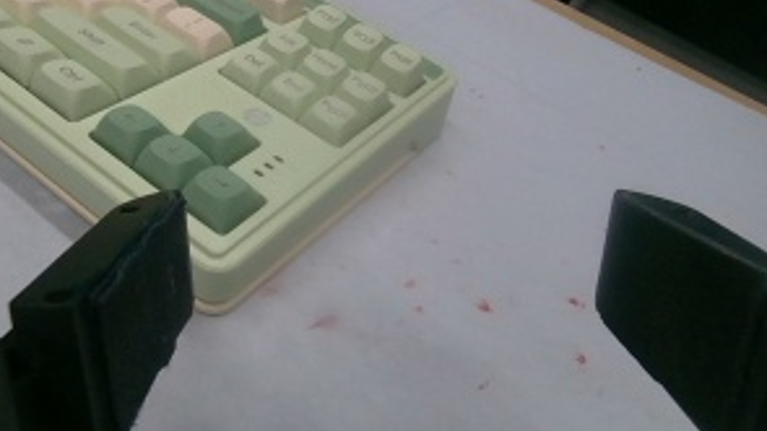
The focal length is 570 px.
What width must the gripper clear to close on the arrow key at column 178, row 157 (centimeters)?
The arrow key at column 178, row 157: about 1.6 centimeters.
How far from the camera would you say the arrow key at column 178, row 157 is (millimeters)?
I'd say 168 millimeters.
